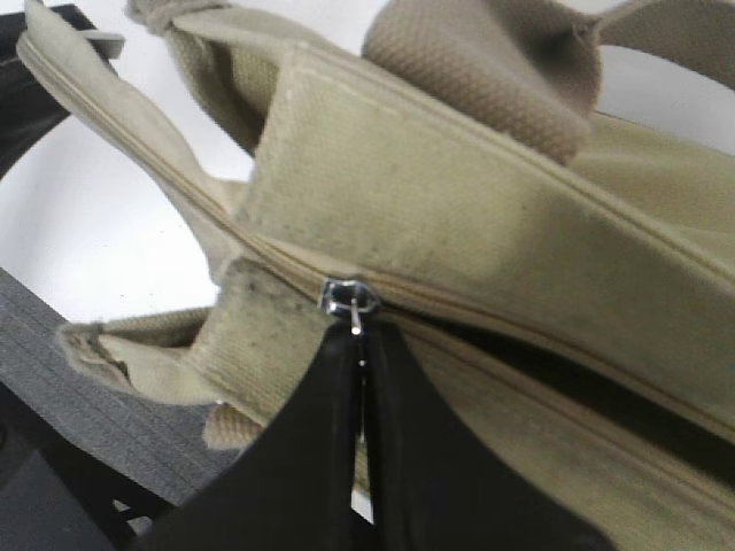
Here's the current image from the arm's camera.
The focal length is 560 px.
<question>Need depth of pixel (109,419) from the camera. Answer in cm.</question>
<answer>144.4 cm</answer>
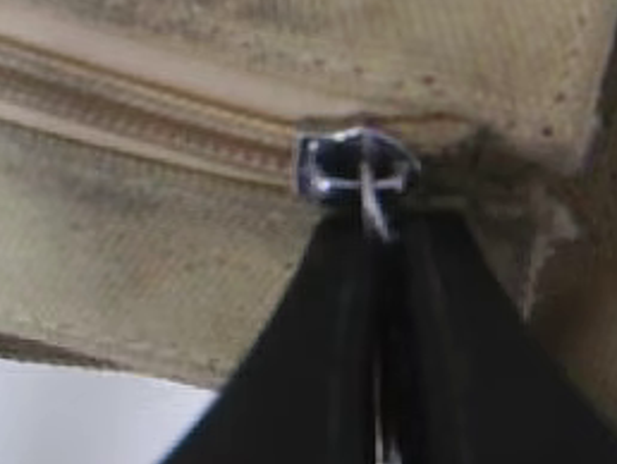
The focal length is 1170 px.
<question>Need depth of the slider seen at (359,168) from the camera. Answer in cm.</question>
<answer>11.6 cm</answer>
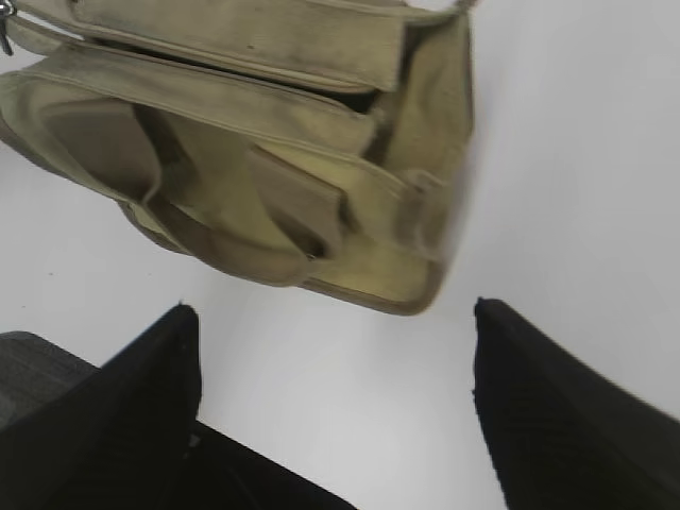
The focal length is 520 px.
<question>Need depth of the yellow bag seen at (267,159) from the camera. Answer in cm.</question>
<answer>25.8 cm</answer>
